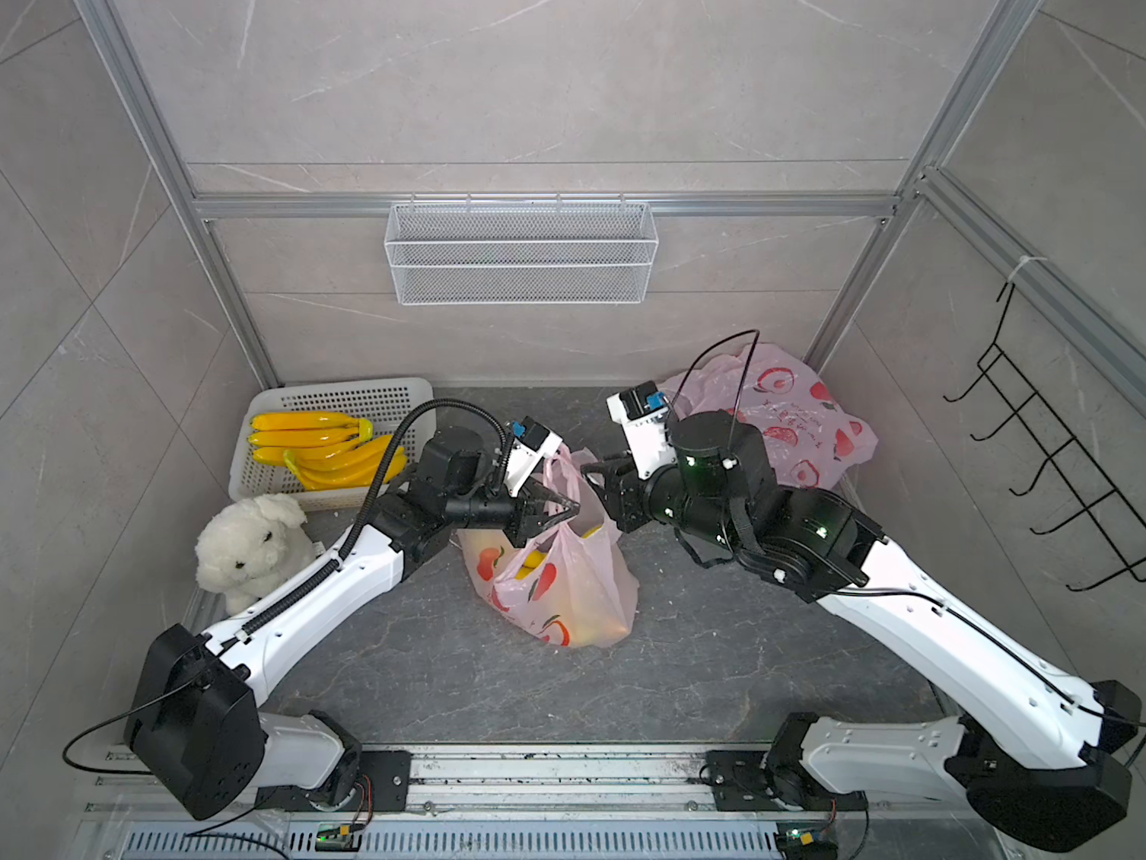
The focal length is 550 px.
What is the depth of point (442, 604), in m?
0.917
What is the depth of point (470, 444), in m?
0.601
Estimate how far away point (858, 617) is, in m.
0.438
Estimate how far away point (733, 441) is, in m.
0.450
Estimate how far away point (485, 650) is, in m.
0.866
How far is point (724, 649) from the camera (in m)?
0.869
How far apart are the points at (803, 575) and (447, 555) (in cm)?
64.4
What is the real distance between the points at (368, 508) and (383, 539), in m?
0.035
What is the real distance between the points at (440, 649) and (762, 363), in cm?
81.0
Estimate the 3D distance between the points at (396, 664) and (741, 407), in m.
0.784
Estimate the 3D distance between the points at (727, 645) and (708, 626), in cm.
3.8
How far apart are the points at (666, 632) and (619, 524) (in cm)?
41.3
